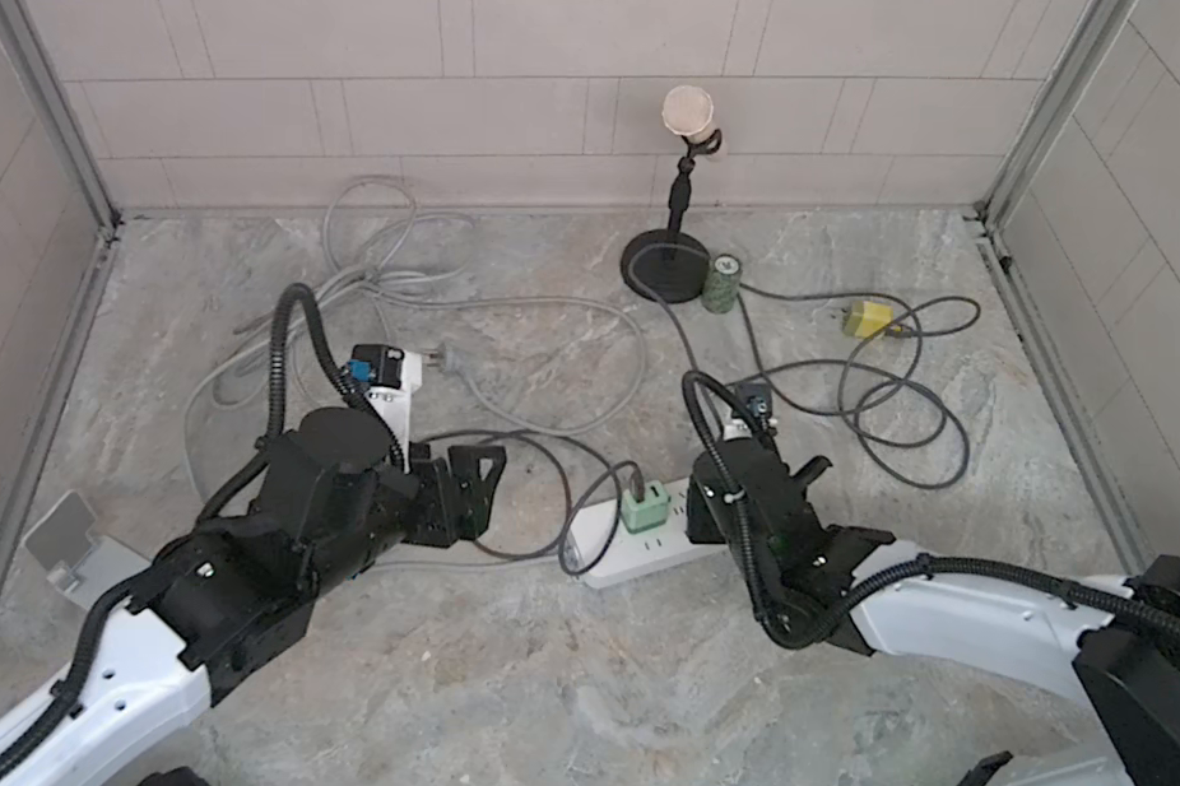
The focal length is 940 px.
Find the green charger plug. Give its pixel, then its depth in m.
(653, 510), 0.873 m
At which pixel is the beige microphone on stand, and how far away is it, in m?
(665, 264), 1.140 m
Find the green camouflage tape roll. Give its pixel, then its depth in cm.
(721, 280), 107.0 cm
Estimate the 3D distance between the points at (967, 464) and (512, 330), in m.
0.506
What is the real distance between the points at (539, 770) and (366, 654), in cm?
18.3
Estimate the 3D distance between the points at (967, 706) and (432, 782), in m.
0.473
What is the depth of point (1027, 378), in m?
1.053
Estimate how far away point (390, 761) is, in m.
0.801
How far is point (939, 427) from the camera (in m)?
1.007
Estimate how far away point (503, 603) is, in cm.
88.6
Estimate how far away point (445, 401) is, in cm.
102.9
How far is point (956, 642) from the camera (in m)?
0.560
